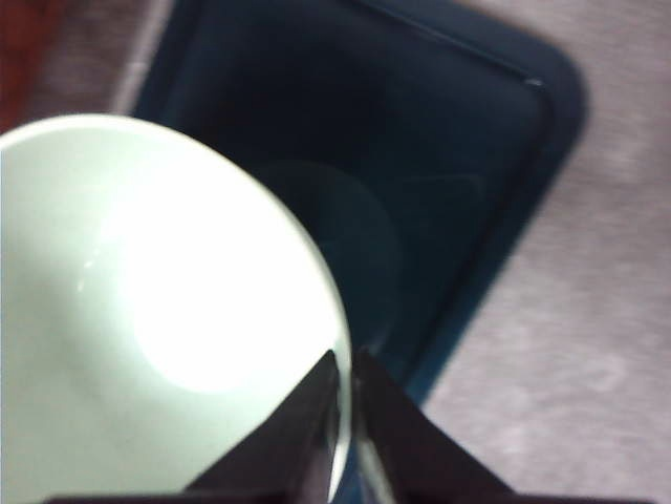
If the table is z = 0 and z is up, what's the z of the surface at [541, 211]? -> 0.0 centimetres
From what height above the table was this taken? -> 18.3 centimetres
